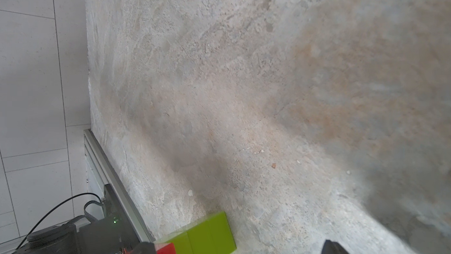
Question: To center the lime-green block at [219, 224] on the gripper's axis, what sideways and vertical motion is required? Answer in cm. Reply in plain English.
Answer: The gripper should go 1.6 cm left and 6.7 cm down.

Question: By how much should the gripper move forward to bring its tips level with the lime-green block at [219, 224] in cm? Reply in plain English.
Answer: I'd say 7.0 cm.

